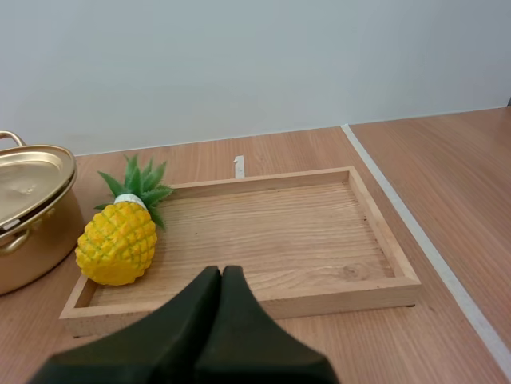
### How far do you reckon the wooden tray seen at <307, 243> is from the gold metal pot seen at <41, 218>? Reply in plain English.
I get 230 millimeters.

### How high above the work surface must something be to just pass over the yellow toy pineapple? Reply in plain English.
It reaches 68 millimeters.

